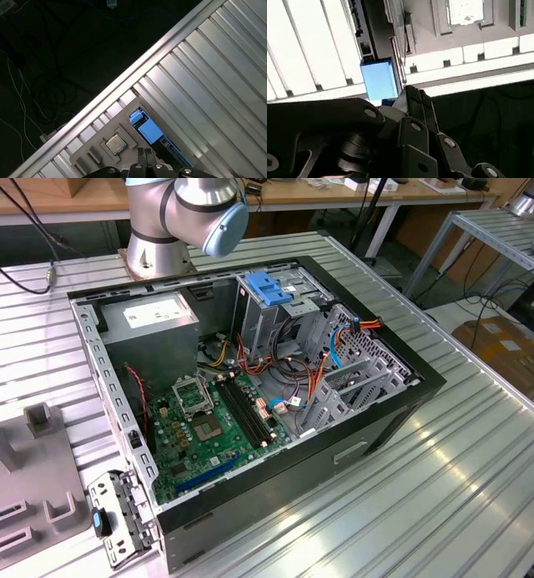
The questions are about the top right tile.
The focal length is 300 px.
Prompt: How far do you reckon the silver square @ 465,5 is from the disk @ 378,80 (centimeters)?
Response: 16.0 cm

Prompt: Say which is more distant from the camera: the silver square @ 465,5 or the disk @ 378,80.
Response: The silver square

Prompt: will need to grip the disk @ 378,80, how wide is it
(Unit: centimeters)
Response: 2.0 cm

